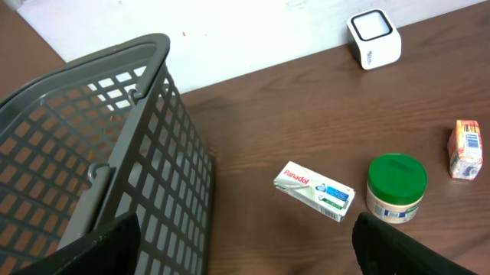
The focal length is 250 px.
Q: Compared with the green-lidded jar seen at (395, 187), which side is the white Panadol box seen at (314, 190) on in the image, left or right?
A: Left
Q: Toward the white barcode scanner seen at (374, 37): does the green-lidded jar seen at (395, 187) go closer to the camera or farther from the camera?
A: Farther
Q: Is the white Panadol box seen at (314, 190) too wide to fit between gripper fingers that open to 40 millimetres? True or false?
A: True
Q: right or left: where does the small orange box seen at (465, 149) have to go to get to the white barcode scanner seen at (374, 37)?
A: Left
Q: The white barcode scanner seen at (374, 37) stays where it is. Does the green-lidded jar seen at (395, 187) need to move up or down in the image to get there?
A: Up
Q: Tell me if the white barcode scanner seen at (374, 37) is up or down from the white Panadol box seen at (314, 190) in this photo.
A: Up
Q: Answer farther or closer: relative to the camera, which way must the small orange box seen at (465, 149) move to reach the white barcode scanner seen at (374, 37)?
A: Farther
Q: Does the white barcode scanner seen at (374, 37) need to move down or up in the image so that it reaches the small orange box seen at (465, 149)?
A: Down
